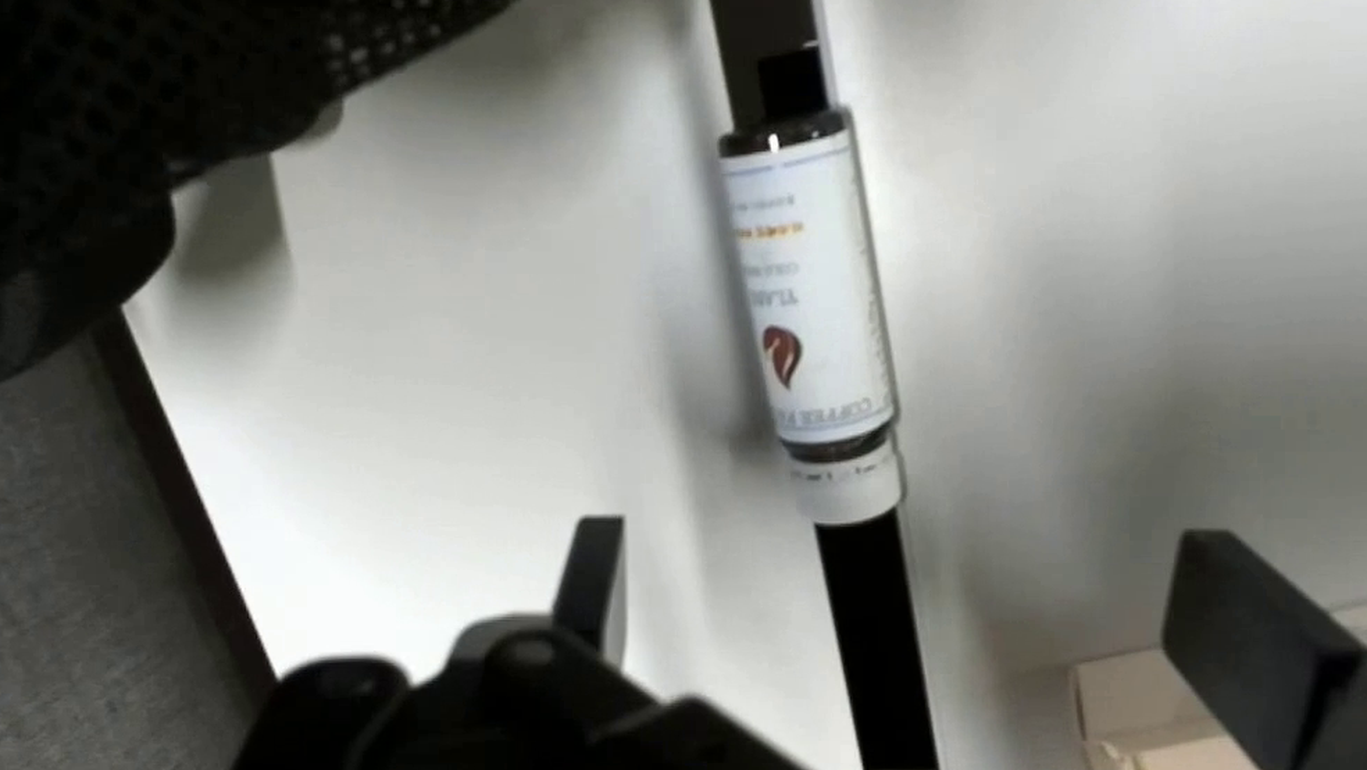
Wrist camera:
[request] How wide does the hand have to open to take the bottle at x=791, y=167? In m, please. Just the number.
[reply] 0.024
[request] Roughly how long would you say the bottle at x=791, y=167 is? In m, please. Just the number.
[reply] 0.092
